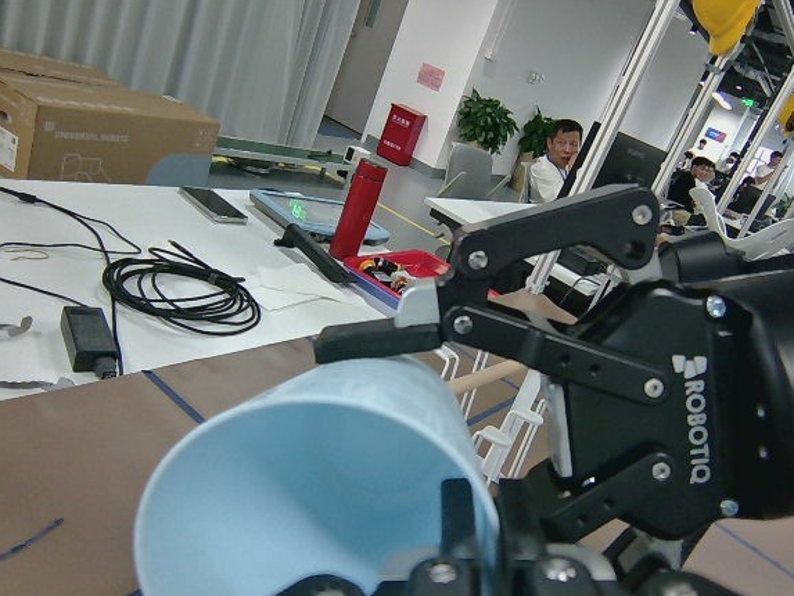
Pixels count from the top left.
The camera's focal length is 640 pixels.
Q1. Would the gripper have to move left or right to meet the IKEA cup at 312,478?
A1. From the hand's current position, the IKEA cup at 312,478 is to the left.

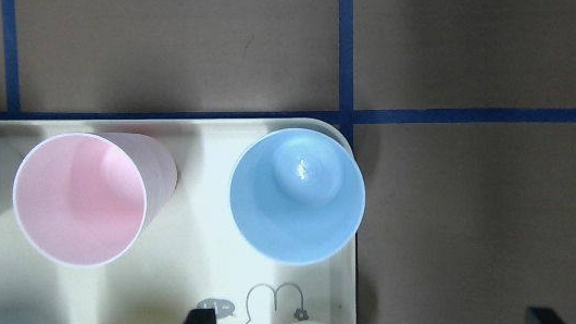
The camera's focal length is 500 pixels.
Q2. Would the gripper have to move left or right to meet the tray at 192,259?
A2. From the hand's current position, the tray at 192,259 is to the left.

